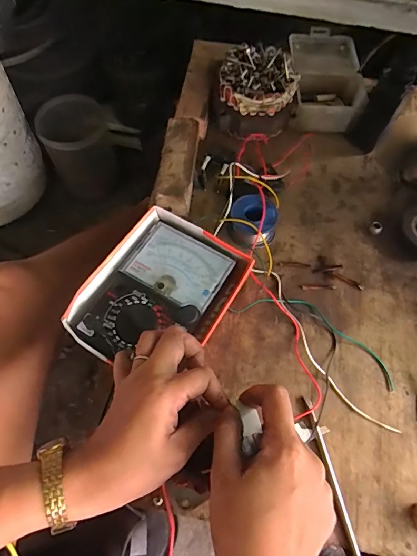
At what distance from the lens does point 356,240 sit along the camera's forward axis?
1.475 feet

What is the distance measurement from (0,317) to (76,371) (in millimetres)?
288

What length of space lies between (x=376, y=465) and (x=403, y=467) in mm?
24

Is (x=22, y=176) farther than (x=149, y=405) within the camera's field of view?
Yes

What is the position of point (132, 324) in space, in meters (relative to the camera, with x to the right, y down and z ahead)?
(-0.073, 0.045, 0.360)

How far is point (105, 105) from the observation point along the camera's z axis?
82.2cm

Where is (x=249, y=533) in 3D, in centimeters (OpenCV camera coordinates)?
(2.4, 15.1, 22.3)

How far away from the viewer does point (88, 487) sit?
0.26 metres

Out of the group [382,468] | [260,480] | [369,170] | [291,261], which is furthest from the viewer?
[369,170]

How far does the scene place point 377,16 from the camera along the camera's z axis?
548 millimetres

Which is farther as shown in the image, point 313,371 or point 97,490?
point 313,371

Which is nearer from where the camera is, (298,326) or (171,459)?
(171,459)

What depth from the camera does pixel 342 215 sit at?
18.34 inches

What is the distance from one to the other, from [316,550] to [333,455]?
11.5 cm

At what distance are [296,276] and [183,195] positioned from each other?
158mm

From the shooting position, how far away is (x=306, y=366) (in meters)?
0.38

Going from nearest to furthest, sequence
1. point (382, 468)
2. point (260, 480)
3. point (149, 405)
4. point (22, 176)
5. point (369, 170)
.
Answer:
point (260, 480)
point (149, 405)
point (382, 468)
point (369, 170)
point (22, 176)

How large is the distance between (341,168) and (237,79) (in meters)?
0.18

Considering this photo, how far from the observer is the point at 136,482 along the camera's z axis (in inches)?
10.23

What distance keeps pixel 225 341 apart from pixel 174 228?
0.13m

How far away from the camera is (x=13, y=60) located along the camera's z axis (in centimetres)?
71.6

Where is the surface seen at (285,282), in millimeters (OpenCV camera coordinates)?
(86, 5, 419)

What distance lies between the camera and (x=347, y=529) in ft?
1.05
